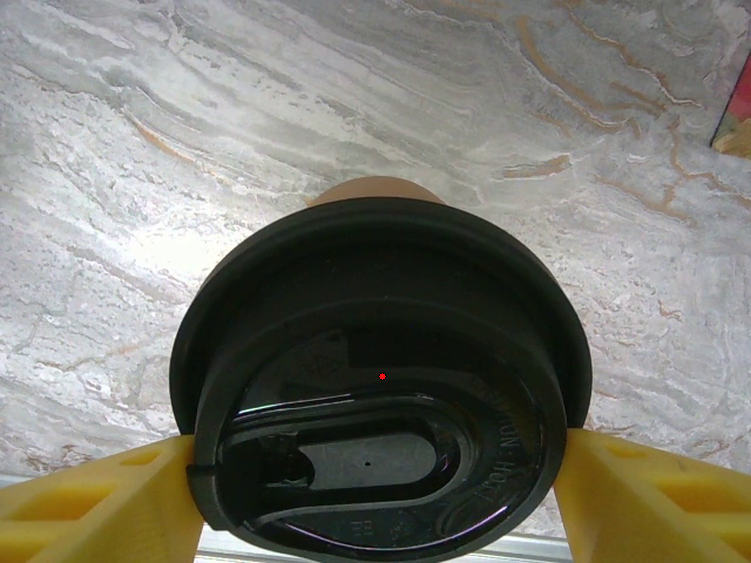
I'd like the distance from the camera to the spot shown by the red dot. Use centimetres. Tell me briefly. 7.7 cm from the camera.
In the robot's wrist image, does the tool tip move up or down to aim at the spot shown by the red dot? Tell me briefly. It's up.
